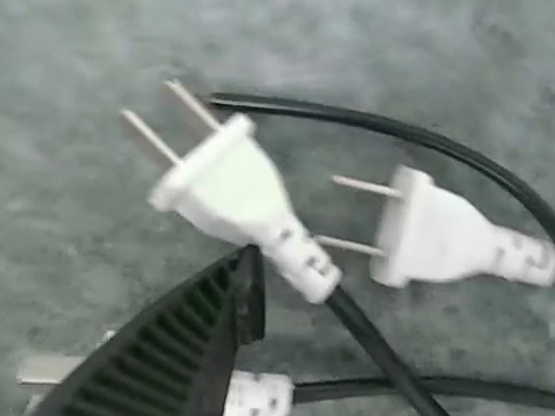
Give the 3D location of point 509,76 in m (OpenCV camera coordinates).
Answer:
(0.055, -0.031, 0.142)

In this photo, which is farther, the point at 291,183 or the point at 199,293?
the point at 291,183

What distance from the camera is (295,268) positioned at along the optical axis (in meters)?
0.138

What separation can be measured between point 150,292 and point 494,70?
0.316ft

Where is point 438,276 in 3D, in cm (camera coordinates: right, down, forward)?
(3.6, 1.5, 13.9)

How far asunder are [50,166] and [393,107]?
3.15 inches

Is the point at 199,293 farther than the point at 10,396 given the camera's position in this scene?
No

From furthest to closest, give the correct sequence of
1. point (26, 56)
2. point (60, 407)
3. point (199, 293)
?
point (26, 56), point (199, 293), point (60, 407)

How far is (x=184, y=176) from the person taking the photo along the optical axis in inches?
5.13

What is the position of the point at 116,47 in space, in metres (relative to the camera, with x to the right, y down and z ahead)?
(-0.036, -0.036, 0.137)

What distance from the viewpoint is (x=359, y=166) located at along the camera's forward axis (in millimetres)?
145

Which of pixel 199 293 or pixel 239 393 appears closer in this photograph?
pixel 199 293

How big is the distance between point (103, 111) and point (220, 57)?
1.16 inches

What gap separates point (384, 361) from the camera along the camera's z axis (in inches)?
5.68

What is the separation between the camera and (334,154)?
0.144 metres

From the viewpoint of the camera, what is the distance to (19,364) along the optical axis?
0.487 feet

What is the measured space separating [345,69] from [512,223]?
0.056 m

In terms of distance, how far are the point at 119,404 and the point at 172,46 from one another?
8.0 centimetres

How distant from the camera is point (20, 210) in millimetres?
143

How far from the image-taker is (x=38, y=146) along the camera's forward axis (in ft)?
0.461

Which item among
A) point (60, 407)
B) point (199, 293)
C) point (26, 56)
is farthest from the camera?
point (26, 56)

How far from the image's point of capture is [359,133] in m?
0.143

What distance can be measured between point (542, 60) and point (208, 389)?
0.106 meters
